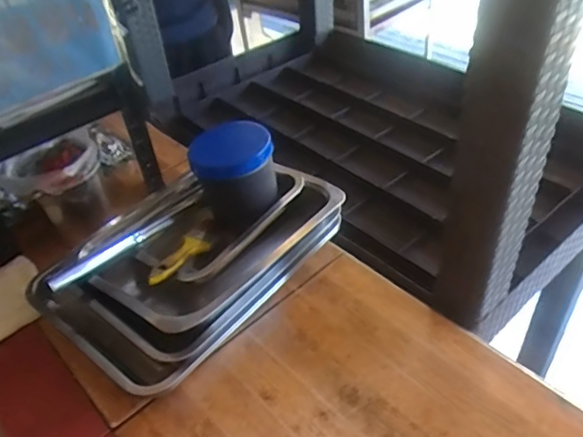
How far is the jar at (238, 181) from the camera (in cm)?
75.6
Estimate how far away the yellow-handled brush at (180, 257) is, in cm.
70.2
